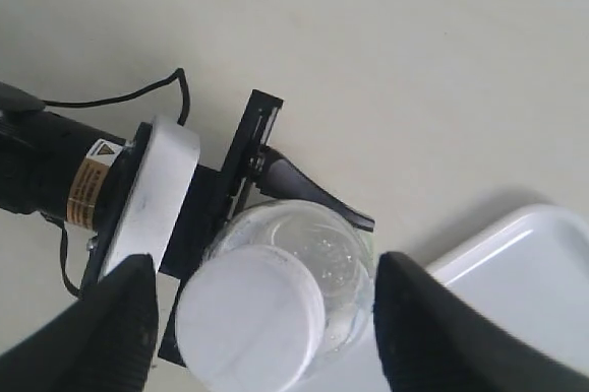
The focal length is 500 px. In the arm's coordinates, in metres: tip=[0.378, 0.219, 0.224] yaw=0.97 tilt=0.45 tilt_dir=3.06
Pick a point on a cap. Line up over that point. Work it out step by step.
Cap: pixel (248, 323)
Spot straight below the gripper: (277, 280)
Error right in the image ≈ -0.008 m
Error up in the image ≈ -0.011 m
Image right, in the arm's axes = (cos(yaw), sin(yaw)) = (cos(0.97), sin(0.97)) = (0.565, 0.825)
Image up, in the arm's axes = (-sin(yaw), cos(yaw)) = (-0.825, 0.565)
Move = error right × image right + error up × image up = -0.008 × (0.565, 0.825) + (-0.011) × (-0.825, 0.565) = (0.005, -0.013) m
New position = tip + move = (0.378, 0.219) + (0.005, -0.013) = (0.383, 0.206) m
Length of the move = √(0.005² + (-0.013)²) = 0.014 m
Lined up before moving (within 0.02 m)? 0.014 < 0.02, so yes
